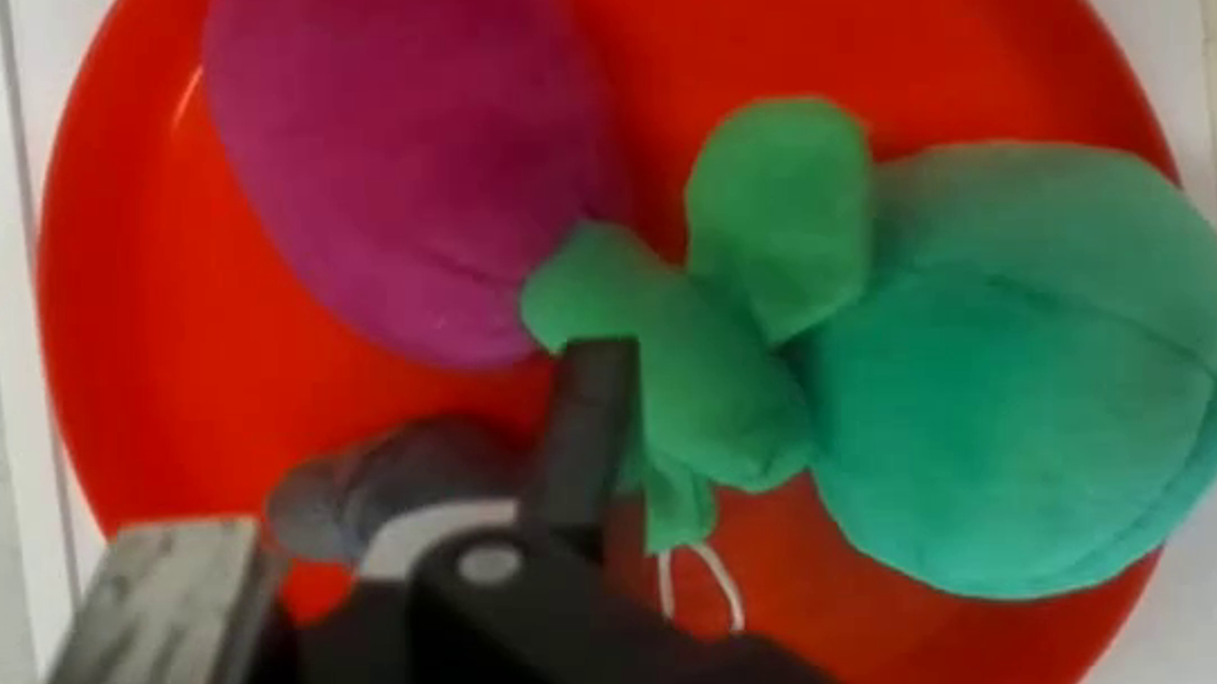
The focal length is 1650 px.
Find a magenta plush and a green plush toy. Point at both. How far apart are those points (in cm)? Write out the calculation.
Magenta plush: pixel (397, 66), depth ≈ 23.0 cm
Green plush toy: pixel (936, 331), depth ≈ 21.5 cm
Difference in the image plane ≈ 8.2 cm
Depth difference = 23.0 − 21.5 = 1.5 cm
Distance = √(difference in the image plane² + depth difference²) = √(8.2² + 1.5²) = 8.3 cm
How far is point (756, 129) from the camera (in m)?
0.21
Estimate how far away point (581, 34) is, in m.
0.27
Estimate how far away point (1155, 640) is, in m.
0.29
